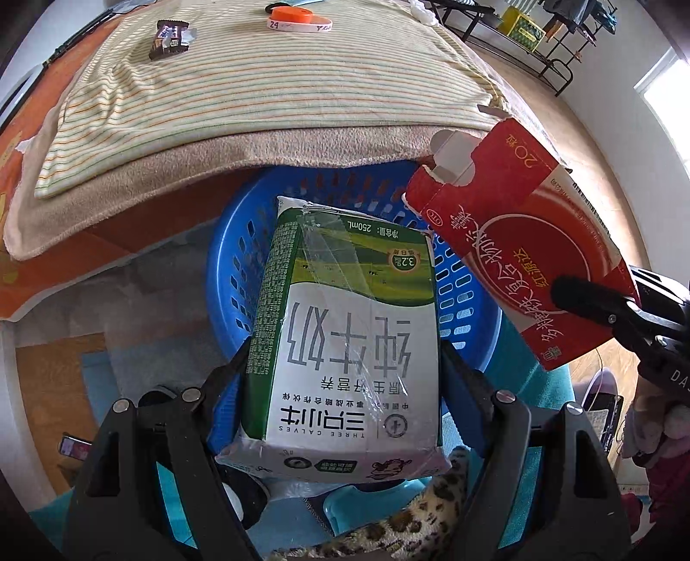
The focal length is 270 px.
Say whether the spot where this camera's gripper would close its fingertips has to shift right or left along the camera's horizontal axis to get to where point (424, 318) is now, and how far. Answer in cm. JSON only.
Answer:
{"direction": "right", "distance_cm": 3.0}

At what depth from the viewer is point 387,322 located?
0.093 m

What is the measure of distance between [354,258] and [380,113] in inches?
5.08

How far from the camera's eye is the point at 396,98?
18.2cm

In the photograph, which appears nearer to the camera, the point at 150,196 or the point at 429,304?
the point at 429,304

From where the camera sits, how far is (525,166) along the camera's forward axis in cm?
10.0

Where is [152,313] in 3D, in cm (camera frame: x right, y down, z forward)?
(-31.3, 6.7, 34.3)

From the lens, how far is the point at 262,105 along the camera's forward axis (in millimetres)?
146

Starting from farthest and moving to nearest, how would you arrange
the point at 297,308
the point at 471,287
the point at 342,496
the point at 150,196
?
the point at 342,496 > the point at 471,287 > the point at 150,196 > the point at 297,308

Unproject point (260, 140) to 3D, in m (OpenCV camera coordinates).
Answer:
(-0.050, -0.077, 0.137)

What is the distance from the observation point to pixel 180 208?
0.189 meters

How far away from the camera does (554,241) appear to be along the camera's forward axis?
0.328 feet

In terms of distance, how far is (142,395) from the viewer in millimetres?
299

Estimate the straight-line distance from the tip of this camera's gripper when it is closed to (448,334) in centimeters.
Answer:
16.7

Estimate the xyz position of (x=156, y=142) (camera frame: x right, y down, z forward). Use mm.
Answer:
(-114, -78, 116)

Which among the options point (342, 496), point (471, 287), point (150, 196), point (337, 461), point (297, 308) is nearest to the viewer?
point (337, 461)

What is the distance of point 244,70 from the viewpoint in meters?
0.154

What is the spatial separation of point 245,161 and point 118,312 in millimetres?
402

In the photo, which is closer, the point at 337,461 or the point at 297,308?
the point at 337,461

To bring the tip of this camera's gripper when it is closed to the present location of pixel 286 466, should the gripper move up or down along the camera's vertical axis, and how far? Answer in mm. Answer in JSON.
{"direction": "down", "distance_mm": 27}

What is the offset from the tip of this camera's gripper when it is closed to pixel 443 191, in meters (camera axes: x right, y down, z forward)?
(0.053, -0.078, 0.001)

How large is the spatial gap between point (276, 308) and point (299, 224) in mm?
37

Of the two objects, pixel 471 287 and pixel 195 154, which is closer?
pixel 195 154

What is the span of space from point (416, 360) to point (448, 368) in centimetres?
1.2

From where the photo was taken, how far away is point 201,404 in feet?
0.203

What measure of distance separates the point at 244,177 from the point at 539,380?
1.228 feet

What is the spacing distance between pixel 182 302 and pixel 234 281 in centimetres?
23.3
